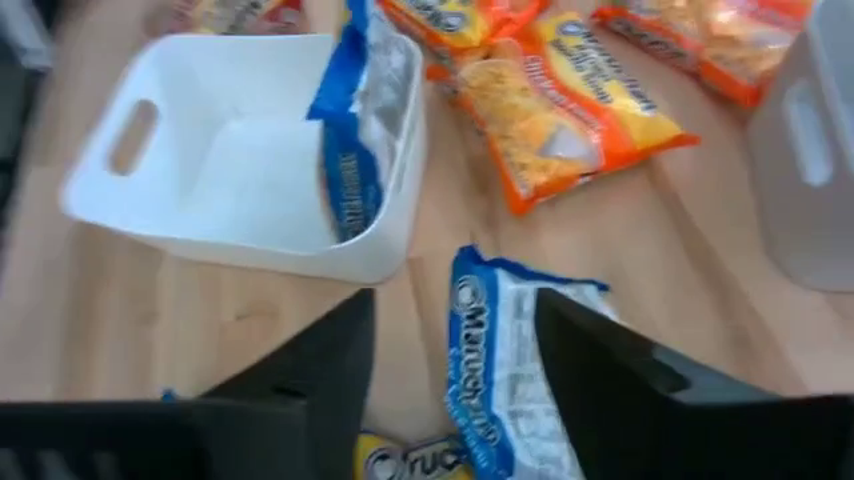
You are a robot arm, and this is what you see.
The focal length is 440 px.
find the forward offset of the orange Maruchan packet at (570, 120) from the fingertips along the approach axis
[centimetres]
approx. 17.1 centimetres
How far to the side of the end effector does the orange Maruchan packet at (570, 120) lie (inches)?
right 3.0 inches
